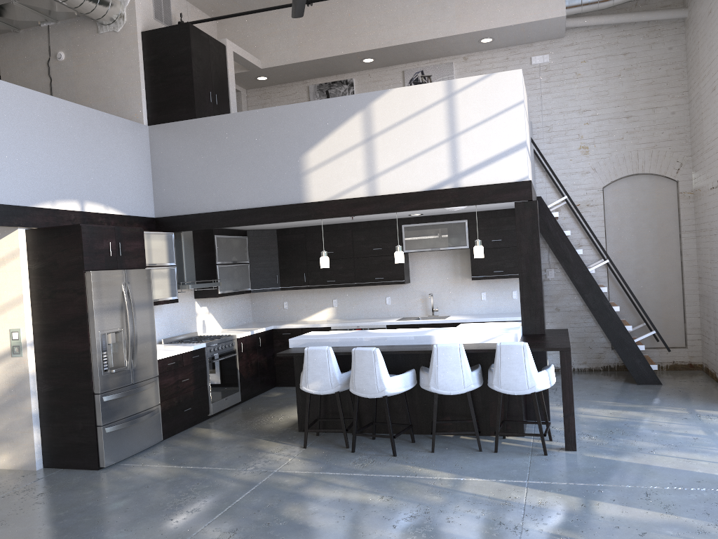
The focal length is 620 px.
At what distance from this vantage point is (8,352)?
567 centimetres

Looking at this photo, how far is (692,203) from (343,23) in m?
5.28

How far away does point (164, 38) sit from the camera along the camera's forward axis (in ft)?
24.3

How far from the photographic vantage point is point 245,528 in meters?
4.05

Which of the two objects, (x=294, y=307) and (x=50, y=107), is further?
(x=294, y=307)

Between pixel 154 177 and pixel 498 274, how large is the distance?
4521 mm

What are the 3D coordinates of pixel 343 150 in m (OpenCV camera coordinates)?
(-0.17, -1.39, 6.73)

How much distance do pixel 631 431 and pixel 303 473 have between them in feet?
9.85

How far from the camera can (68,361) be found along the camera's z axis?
5.57m

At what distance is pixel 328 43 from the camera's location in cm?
871

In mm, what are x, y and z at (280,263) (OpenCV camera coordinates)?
(-1165, -230, 9182)

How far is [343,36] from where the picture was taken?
865cm

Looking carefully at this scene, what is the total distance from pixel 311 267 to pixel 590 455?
499 centimetres

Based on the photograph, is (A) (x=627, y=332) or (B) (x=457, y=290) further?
(B) (x=457, y=290)

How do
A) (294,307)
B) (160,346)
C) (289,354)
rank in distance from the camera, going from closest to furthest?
(289,354)
(160,346)
(294,307)

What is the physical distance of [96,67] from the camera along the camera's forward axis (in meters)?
7.61

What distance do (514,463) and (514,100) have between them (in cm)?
347

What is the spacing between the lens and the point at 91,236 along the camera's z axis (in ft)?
18.3

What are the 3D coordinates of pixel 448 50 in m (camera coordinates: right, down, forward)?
(1.26, -3.22, 8.79)

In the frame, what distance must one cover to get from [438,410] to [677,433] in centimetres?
211

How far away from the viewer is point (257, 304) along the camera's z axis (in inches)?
382

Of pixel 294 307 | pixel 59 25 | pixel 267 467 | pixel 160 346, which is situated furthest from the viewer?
pixel 294 307

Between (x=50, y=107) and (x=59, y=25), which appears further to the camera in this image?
(x=59, y=25)
